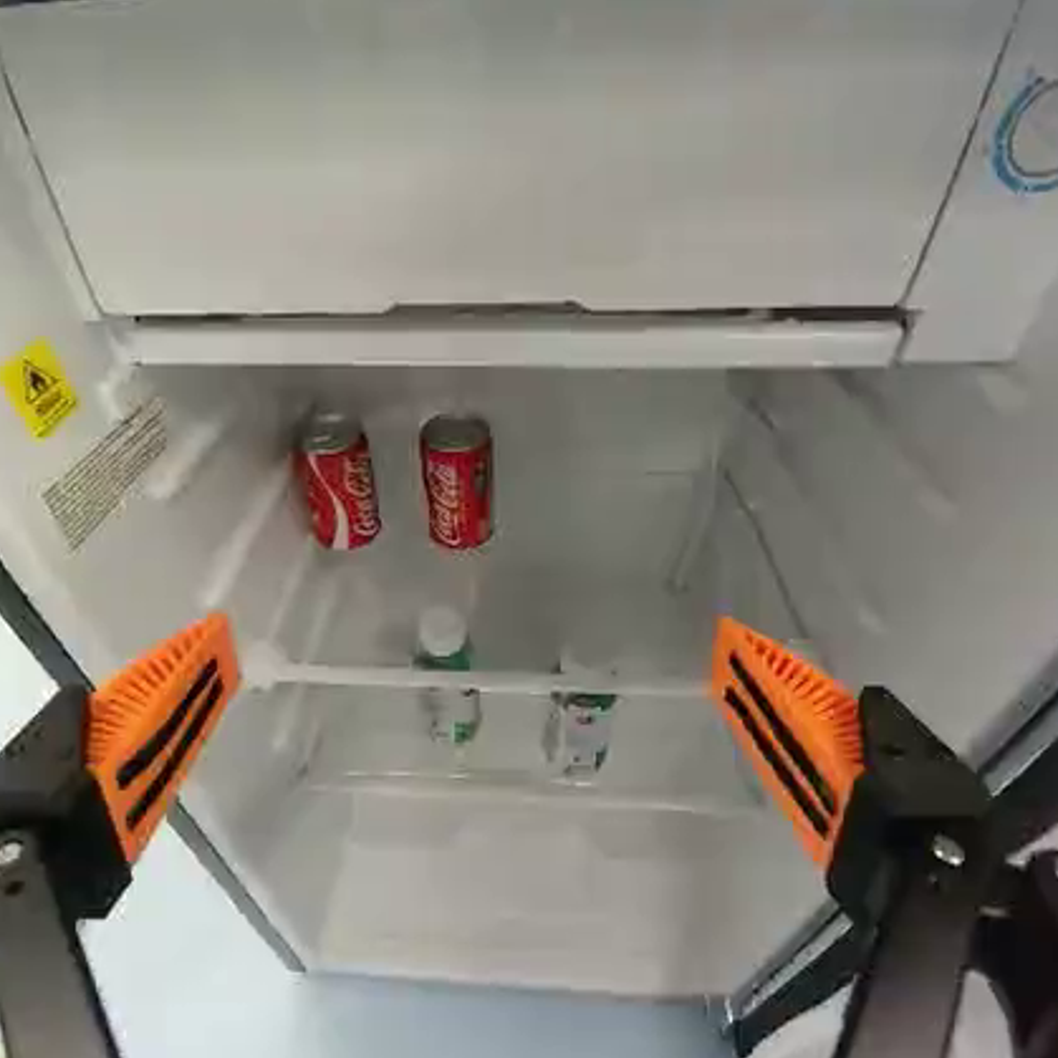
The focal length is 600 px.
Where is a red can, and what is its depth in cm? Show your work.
Location: (458, 445)
Endpoints: (455, 415), (455, 549)
Size in pixels = 549 - 415 = 134 px
True size ≈ 11.2 cm
Depth = focal length × true size / size in pixels = 600 × 11.2 / 134 = 50.1 cm
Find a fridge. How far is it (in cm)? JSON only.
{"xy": [816, 223], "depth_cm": 22.0}
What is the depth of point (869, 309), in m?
0.25
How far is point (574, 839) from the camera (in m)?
0.67
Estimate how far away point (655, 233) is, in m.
0.22
